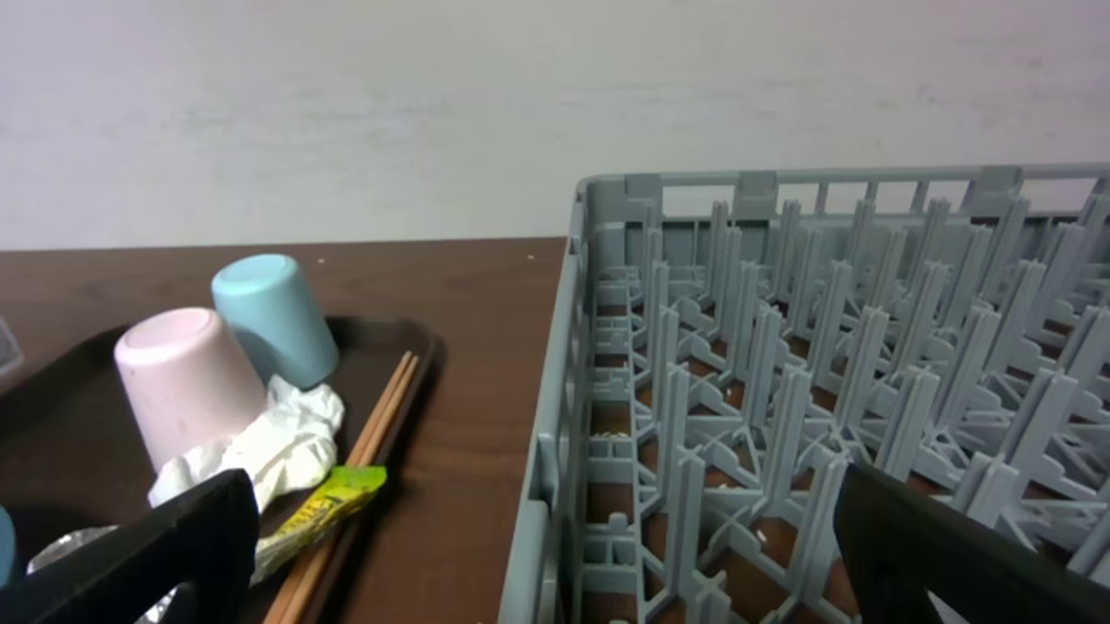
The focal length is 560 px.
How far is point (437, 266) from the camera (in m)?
0.57
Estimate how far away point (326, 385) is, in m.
0.41
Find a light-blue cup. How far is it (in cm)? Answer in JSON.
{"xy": [267, 305], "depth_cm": 37.0}
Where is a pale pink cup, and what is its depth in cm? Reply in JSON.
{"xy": [195, 389], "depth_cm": 31.0}
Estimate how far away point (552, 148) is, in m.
0.57
